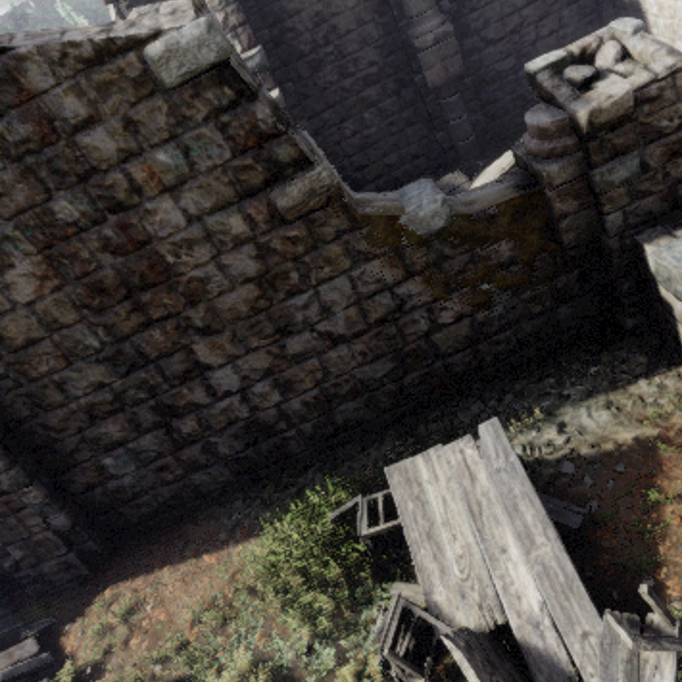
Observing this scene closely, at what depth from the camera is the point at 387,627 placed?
6066 millimetres

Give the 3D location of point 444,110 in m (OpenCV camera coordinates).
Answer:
(2.71, -6.06, 15.39)

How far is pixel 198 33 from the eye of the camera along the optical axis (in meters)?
5.83

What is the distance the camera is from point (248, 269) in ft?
24.4

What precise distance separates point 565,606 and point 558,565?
0.33 metres

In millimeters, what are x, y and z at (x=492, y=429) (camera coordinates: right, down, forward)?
(1640, 913, 6693)

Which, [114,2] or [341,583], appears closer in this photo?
[341,583]

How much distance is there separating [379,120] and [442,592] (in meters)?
12.6

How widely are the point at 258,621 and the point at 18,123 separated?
19.4ft

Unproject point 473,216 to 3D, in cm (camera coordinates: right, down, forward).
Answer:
(166, -159, 751)

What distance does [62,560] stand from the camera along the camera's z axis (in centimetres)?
910

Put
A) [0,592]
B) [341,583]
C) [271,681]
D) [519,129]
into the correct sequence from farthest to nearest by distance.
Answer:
[519,129] > [0,592] > [341,583] > [271,681]

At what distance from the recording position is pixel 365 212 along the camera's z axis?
7.13 m

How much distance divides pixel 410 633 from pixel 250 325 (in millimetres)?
3884

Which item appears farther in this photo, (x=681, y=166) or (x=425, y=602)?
(x=681, y=166)

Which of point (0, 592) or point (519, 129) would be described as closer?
point (0, 592)

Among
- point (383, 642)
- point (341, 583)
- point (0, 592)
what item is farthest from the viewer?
point (0, 592)

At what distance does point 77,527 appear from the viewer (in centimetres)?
901

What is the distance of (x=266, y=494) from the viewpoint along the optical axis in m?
9.15

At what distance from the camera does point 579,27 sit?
49.1 feet

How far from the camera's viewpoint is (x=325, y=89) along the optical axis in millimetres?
15176

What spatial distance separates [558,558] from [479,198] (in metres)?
4.15

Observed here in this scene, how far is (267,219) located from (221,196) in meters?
0.59
